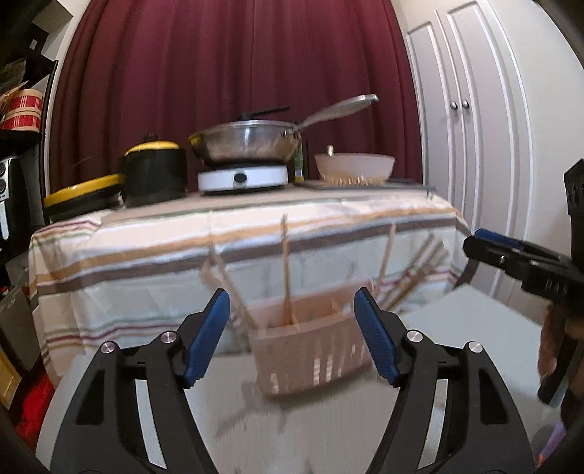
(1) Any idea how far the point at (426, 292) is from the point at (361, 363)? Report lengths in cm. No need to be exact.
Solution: around 36 cm
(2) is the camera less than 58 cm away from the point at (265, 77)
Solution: no
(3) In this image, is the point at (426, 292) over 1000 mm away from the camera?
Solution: no
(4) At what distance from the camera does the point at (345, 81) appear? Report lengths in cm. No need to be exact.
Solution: around 86 cm
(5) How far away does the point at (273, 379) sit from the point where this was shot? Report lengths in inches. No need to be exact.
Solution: around 10 in
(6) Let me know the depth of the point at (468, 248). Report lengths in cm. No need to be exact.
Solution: around 15 cm
